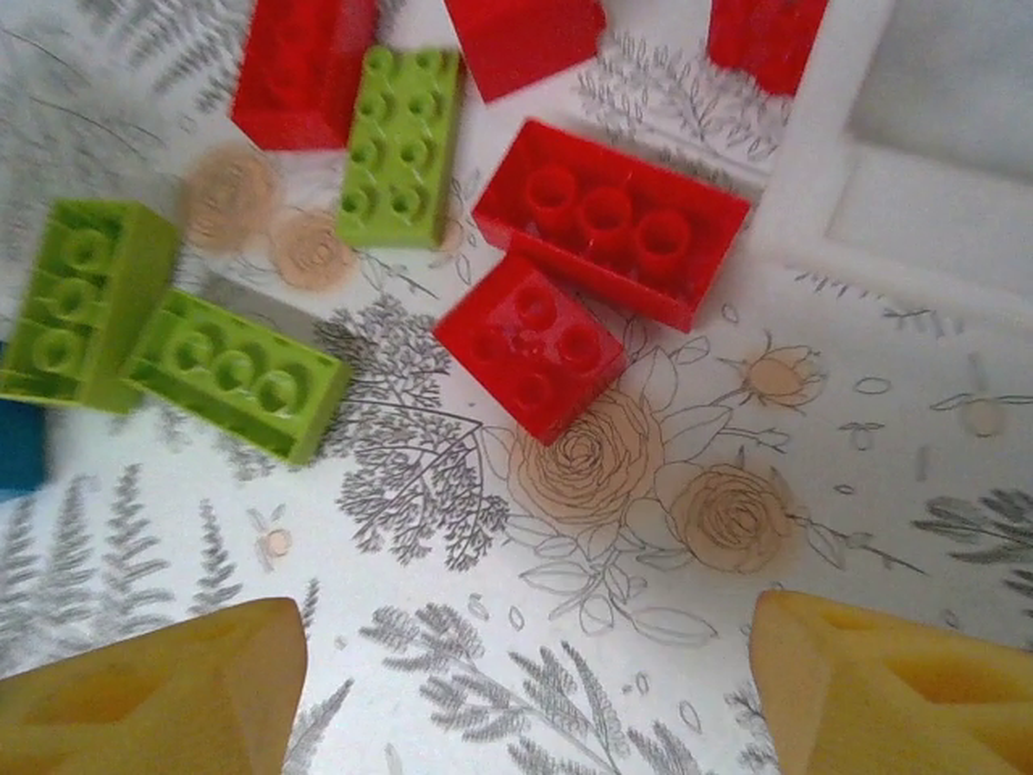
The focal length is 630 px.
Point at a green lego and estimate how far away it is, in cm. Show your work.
Pixel: (410, 92)
Edges: (388, 246), (413, 52)
Span in pixels = sqrt((413 - 388)^2 + (246 - 52)^2) = 196 px
Physical span ≈ 6.1 cm
Distance from the camera = focal length * physical span / span in pixels = 630 * 6.1 / 196 = 19.6 cm
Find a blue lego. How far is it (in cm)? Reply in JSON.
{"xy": [23, 428], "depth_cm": 19.4}
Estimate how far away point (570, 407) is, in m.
0.15
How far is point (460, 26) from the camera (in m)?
0.17
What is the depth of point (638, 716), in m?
0.15
